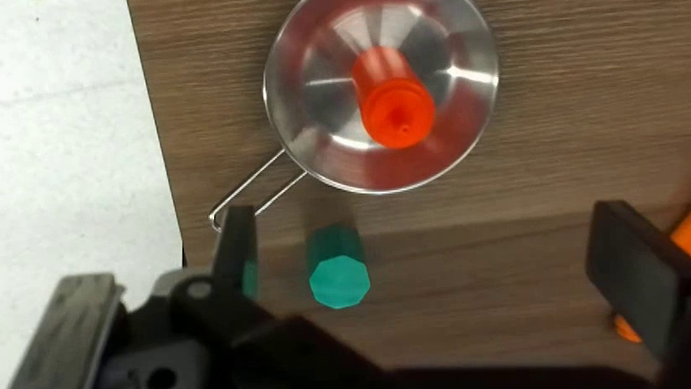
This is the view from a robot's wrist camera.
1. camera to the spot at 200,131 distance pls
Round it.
Close to 39 centimeters.
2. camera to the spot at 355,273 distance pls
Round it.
Close to 40 centimeters.
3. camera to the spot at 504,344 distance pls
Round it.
Close to 49 centimeters.
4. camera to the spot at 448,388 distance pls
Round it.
Close to 9 centimeters.
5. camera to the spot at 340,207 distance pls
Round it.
Close to 43 centimeters.
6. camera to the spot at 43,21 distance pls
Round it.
Close to 98 centimeters.
